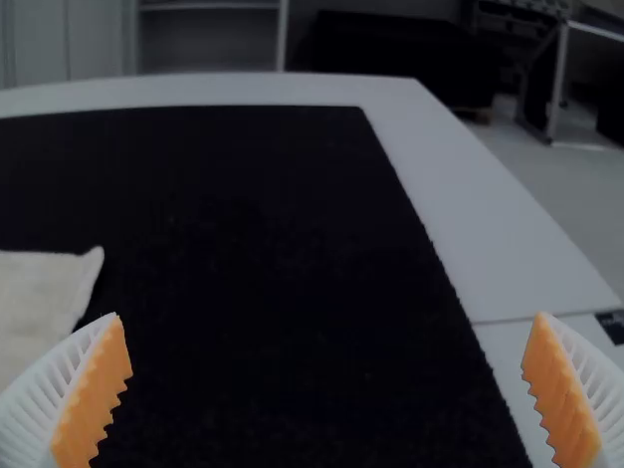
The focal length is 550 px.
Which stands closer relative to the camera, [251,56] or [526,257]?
[526,257]

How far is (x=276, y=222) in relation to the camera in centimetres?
52.9

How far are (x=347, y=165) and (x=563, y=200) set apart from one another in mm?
1989

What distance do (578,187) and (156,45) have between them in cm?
296.8

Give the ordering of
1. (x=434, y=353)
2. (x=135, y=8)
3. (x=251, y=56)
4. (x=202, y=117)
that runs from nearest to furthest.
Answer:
(x=434, y=353) → (x=202, y=117) → (x=135, y=8) → (x=251, y=56)

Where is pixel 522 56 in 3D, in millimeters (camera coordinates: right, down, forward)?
(1588, -1350, 3677)

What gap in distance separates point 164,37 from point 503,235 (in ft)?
11.88

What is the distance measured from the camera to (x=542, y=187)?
2.41 m

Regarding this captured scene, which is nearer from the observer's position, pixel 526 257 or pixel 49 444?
pixel 49 444

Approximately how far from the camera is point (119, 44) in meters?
3.22

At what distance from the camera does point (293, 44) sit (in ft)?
12.71

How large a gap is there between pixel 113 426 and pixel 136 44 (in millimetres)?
3354

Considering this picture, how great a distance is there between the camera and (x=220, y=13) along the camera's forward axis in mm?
3574

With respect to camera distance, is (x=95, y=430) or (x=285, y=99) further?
(x=285, y=99)

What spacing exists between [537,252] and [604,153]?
9.830ft

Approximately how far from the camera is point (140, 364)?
0.35 metres

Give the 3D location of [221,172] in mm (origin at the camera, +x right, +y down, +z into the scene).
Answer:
(-103, -70, 620)

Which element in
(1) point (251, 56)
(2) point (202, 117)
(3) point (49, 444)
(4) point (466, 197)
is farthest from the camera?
(1) point (251, 56)

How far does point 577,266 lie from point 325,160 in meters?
0.33

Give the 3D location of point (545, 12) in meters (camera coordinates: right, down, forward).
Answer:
(1.768, -1.694, 3.495)

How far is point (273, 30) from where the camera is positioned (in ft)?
12.05

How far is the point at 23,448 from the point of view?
7.8 centimetres

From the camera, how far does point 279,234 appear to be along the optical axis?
50.9 cm
